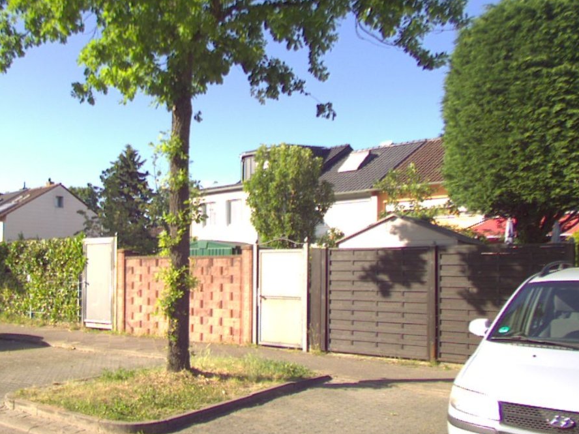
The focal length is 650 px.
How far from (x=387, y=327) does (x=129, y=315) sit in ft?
19.5

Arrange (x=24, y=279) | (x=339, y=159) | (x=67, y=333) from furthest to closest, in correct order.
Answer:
(x=339, y=159) → (x=24, y=279) → (x=67, y=333)

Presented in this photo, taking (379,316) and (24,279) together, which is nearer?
(379,316)

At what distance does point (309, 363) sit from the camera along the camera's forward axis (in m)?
11.9

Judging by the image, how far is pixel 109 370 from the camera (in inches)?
450

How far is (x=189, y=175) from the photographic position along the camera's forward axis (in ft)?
28.1

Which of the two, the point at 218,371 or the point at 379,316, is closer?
the point at 218,371

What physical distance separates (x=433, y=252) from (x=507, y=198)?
18.6ft

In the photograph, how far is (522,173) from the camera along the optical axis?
1608 cm

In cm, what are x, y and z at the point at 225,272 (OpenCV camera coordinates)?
(-126, 106, 1293)

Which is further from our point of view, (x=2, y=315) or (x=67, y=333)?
(x=2, y=315)

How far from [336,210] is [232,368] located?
7.00 metres

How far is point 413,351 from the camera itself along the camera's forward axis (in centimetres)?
1098

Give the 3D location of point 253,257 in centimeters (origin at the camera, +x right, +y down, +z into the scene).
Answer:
(-82, 87, 1466)

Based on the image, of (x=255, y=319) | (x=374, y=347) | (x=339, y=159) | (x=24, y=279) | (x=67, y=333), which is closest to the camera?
(x=374, y=347)

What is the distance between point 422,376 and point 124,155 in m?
68.4

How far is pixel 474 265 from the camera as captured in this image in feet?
35.1

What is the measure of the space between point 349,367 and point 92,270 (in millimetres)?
6722

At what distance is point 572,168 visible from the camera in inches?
625

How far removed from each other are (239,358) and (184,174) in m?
5.13

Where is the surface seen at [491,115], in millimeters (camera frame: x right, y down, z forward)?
(4555, -2273, 16510)

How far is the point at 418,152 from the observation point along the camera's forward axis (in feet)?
119

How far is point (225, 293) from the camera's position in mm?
12934
